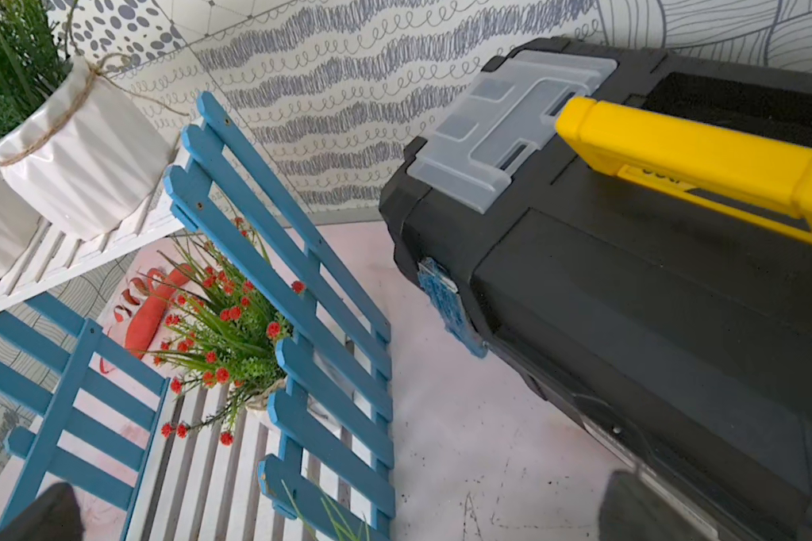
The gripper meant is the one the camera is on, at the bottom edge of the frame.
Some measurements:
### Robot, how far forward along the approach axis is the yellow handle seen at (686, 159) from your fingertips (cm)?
The yellow handle seen at (686, 159) is 14.5 centimeters ahead.

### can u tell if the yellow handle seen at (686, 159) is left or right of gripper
Pretty sure it's right.

